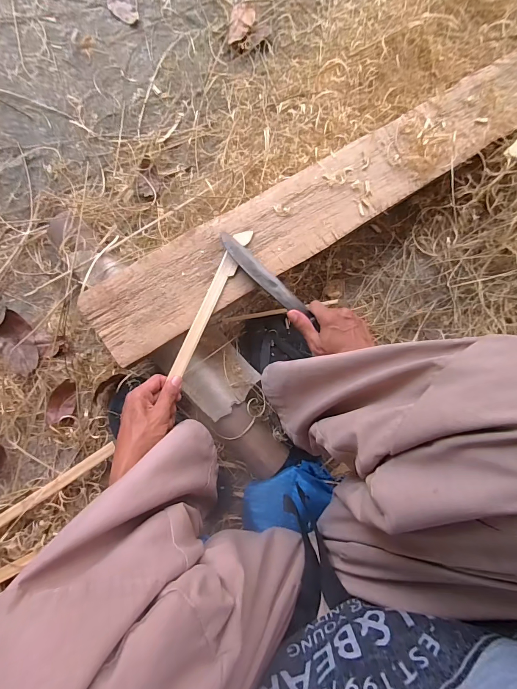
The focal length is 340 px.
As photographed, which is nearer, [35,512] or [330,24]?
[35,512]

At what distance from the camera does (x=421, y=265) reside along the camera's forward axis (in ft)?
2.12

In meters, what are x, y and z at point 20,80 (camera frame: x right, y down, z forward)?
(-0.438, -0.481, 0.612)

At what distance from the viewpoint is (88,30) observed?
638 millimetres

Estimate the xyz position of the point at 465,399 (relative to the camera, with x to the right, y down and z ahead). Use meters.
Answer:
(0.108, 0.030, 0.183)

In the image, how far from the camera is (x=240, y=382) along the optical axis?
56.9 cm

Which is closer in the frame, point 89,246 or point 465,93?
point 89,246

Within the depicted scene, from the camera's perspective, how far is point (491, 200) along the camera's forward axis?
65.3 centimetres

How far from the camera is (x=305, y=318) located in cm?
49.6

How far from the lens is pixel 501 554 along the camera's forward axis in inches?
7.18

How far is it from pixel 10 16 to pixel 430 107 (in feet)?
2.54

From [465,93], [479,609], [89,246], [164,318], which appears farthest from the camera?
[465,93]

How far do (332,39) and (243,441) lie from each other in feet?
2.47

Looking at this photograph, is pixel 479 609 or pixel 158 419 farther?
pixel 158 419

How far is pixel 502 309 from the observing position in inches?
25.13

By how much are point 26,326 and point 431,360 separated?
0.62 meters

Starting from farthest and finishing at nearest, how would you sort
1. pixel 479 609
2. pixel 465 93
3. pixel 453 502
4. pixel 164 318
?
1. pixel 465 93
2. pixel 164 318
3. pixel 479 609
4. pixel 453 502

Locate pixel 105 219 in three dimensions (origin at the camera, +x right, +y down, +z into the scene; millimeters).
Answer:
(-279, -226, 607)

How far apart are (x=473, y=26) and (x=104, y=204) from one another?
75.9 centimetres

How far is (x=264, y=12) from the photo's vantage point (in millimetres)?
664

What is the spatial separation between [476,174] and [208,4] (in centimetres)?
59.3

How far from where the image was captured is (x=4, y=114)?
60.5 centimetres

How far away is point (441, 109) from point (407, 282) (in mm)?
289
